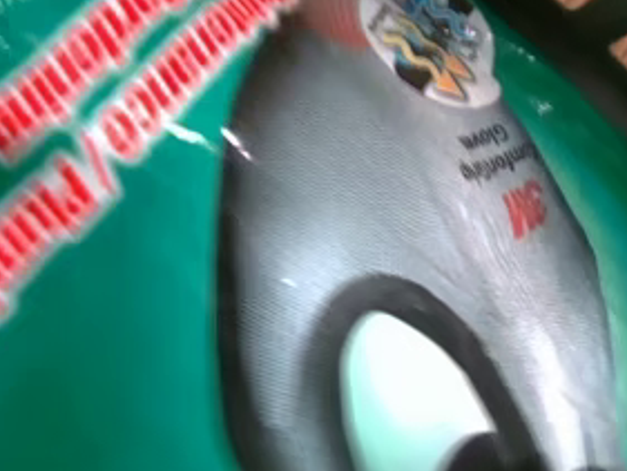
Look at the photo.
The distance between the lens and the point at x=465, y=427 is 9.8 cm.
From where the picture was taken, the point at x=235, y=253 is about 9.2 cm away.
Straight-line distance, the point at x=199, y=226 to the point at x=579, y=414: 6.4 cm.
